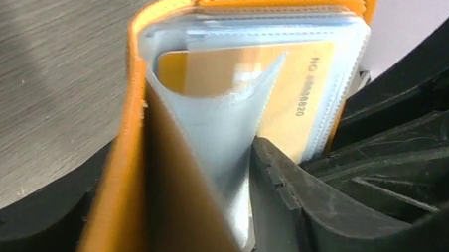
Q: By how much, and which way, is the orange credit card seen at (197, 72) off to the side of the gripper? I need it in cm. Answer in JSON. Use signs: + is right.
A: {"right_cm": 0.3}
